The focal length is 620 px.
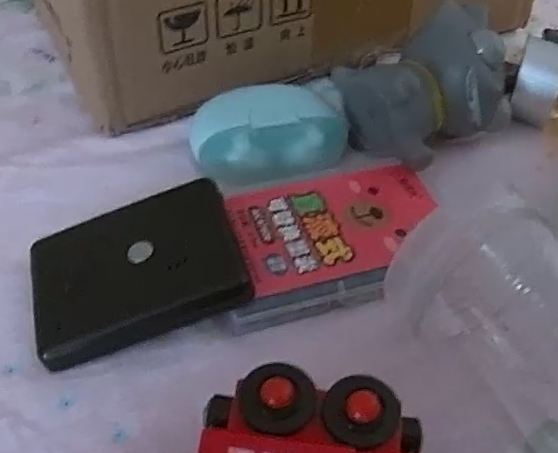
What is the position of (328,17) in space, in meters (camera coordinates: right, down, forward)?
(0.022, -0.093, 0.264)

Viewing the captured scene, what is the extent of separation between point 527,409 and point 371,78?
127mm

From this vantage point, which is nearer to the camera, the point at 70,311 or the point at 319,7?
the point at 70,311

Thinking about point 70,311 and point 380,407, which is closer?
point 380,407

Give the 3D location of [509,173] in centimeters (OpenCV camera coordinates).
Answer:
(9.5, -2.4, 24.5)

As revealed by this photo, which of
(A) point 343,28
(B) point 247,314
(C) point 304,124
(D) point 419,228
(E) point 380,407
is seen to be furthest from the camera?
(A) point 343,28

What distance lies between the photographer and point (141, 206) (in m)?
0.20

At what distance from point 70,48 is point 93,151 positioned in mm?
49

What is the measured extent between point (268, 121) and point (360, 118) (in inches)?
1.39

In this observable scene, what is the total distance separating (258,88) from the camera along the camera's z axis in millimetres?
241

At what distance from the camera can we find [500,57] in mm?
226

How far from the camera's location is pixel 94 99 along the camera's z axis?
243 mm

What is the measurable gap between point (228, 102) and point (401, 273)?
10.6cm

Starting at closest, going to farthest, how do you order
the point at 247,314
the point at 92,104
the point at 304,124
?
1. the point at 247,314
2. the point at 304,124
3. the point at 92,104

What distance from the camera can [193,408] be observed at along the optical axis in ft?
0.55

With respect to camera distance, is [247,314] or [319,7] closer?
[247,314]

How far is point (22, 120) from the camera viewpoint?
0.26 meters

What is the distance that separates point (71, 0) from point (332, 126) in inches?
4.25

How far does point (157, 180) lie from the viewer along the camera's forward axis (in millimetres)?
232

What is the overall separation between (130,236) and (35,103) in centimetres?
11.9

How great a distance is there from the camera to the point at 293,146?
225 millimetres

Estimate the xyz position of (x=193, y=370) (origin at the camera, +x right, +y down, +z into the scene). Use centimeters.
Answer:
(-2.5, 4.1, 17.4)

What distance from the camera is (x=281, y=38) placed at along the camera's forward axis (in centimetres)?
26.0
